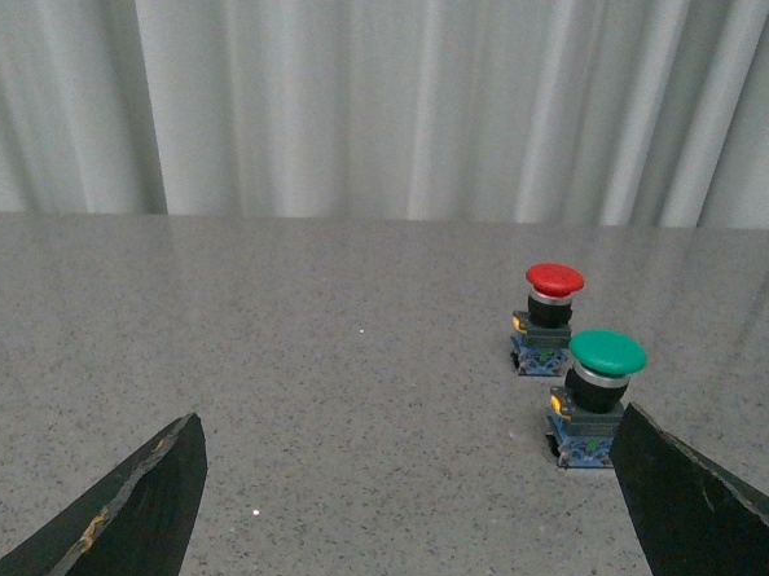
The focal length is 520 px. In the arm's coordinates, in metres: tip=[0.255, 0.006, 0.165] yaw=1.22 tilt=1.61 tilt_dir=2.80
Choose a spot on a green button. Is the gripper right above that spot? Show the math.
Green button: pixel (609, 352)
Going straight down, the gripper lands: below the picture
Error right in the picture ≈ 0.123 m
Error up in the picture ≈ 0.145 m
Picture right, in the arm's axes = (cos(yaw), sin(yaw)) = (cos(1.22), sin(1.22)) = (0.344, 0.939)
Picture up, in the arm's axes = (-sin(yaw), cos(yaw)) = (-0.939, 0.344)
Move = error right · picture right + error up · picture up = 0.123 · (0.344, 0.939) + 0.145 · (-0.939, 0.344) = (-0.094, 0.165) m
Goal = tip + move = (0.255, 0.006) + (-0.094, 0.165) = (0.161, 0.171) m
Length of the move = √((-0.094)² + 0.165²) = 0.190 m
Lined up (within 0.02 m)? 0.190 ≥ 0.02, so no
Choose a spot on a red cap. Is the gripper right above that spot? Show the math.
Red cap: pixel (552, 278)
Going straight down, the gripper lands: below the picture
Error right in the picture ≈ 0.123 m
Error up in the picture ≈ 0.235 m
Picture right, in the arm's axes = (cos(yaw), sin(yaw)) = (cos(1.22), sin(1.22)) = (0.344, 0.939)
Picture up, in the arm's axes = (-sin(yaw), cos(yaw)) = (-0.939, 0.344)
Move = error right · picture right + error up · picture up = 0.123 · (0.344, 0.939) + 0.235 · (-0.939, 0.344) = (-0.178, 0.196) m
Goal = tip + move = (0.255, 0.006) + (-0.178, 0.196) = (0.077, 0.202) m
Length of the move = √((-0.178)² + 0.196²) = 0.265 m
Lined up (within 0.02 m)? 0.265 ≥ 0.02, so no
